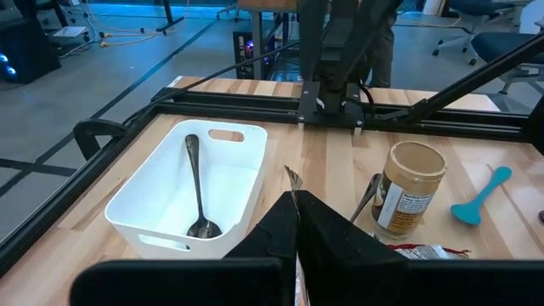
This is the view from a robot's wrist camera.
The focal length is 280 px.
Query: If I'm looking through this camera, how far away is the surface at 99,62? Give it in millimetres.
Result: 3144
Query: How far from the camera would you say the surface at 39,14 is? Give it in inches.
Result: 143.8
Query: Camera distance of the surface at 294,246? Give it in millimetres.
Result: 65
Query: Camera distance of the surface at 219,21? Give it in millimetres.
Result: 4332
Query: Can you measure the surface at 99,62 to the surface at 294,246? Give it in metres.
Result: 3.836
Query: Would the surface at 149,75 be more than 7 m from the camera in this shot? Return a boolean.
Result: False
